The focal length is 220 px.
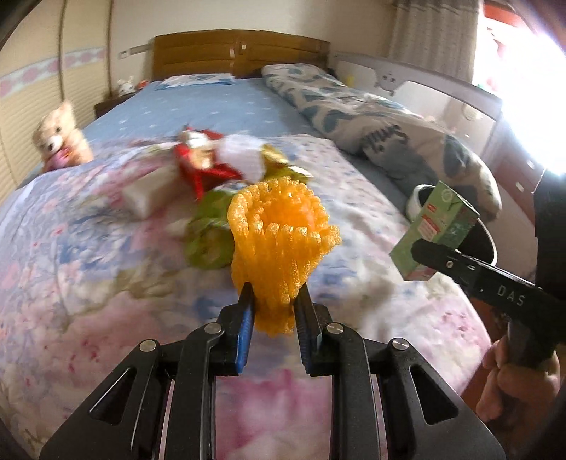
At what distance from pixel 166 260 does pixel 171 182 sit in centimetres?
10.2

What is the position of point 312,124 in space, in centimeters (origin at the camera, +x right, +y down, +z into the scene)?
(15.9, -43.5, 79.7)

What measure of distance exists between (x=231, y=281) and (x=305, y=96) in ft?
3.42

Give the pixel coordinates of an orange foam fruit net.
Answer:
(283, 241)

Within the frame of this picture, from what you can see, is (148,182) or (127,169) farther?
(127,169)

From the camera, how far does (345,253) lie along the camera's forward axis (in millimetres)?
221

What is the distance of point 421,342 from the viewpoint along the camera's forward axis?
0.487 ft

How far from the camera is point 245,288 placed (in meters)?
0.10

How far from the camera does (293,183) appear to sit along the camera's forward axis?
4.42 inches

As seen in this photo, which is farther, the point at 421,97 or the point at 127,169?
the point at 421,97

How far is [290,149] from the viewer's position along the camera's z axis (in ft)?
1.28

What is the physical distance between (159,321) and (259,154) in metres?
0.21

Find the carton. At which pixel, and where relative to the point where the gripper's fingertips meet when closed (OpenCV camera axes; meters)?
(435,234), offset (0.127, -0.033, 0.005)

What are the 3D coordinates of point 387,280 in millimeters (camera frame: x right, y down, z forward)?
(117, 49, 198)

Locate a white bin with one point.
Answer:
(414, 205)

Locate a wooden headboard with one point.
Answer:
(241, 53)

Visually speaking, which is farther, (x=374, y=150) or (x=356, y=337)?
(x=374, y=150)

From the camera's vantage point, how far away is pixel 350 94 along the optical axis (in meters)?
1.02

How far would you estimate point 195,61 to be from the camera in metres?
1.54

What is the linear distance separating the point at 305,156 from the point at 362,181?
0.11 m

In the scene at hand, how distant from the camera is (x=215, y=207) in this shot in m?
0.20
